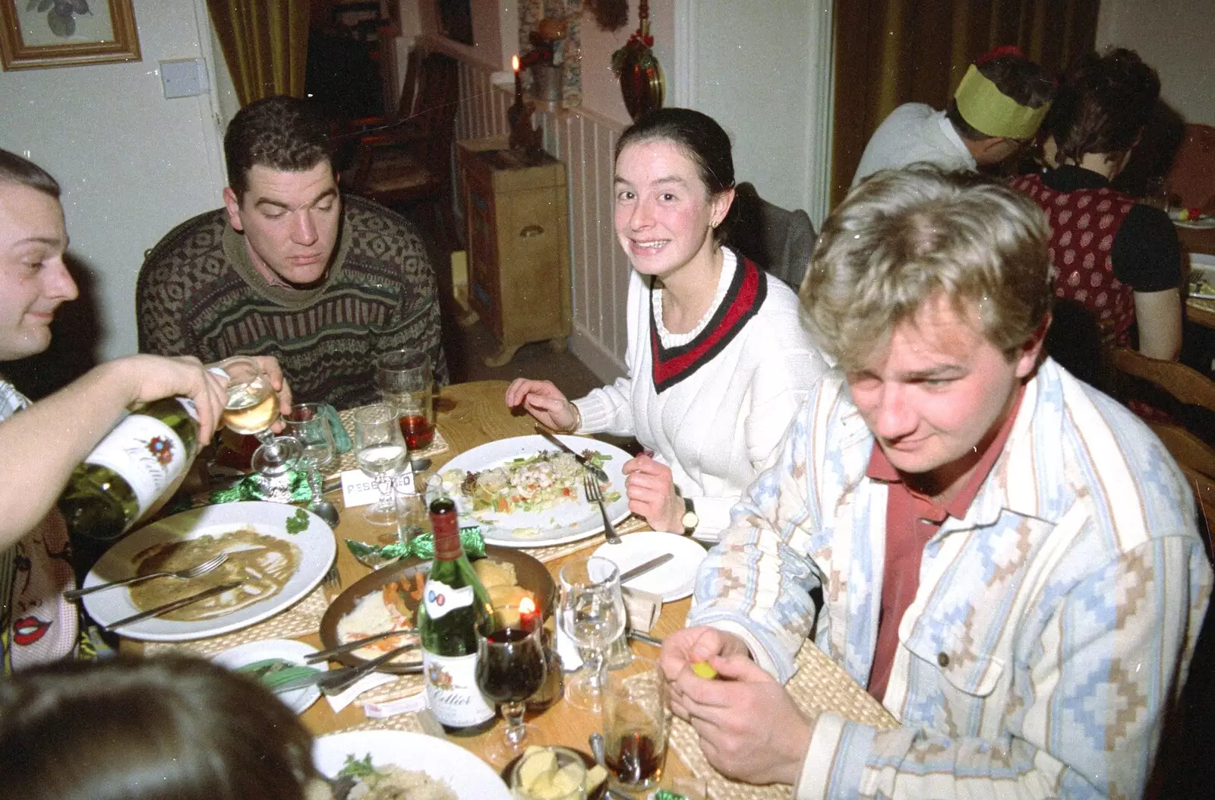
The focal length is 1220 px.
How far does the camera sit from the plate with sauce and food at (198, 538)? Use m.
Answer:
~1.653 meters
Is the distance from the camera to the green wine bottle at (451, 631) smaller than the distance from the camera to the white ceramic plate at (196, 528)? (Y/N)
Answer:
Y
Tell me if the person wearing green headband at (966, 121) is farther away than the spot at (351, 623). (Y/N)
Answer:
Y
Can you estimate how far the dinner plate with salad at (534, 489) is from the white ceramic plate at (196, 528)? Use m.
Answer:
~0.466 meters
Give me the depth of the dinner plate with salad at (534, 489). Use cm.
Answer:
~172.6 centimeters
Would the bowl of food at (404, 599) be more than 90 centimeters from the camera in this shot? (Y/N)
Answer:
Y
